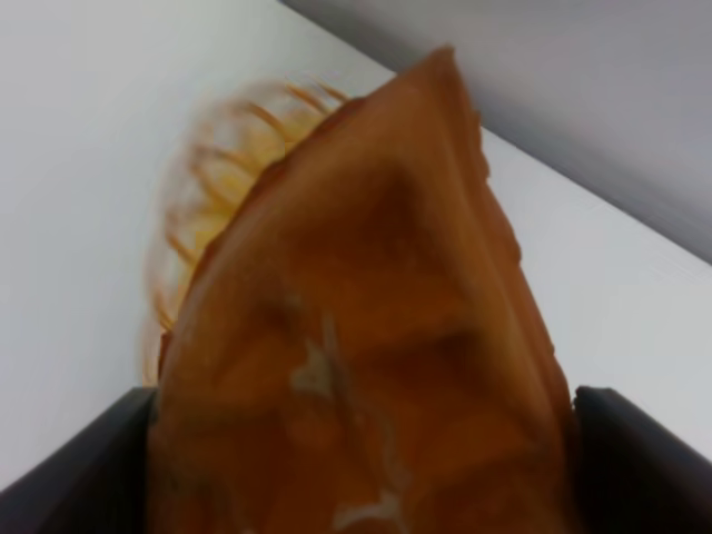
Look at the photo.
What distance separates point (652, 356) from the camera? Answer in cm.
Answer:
30 cm from the camera.
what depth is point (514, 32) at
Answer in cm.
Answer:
Looks like 32 cm.
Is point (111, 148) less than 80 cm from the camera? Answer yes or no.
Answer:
yes
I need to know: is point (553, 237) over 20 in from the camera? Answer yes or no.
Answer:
no
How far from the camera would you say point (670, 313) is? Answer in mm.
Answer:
The depth is 301 mm.
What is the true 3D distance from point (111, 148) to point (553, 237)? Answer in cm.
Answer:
roughly 23 cm
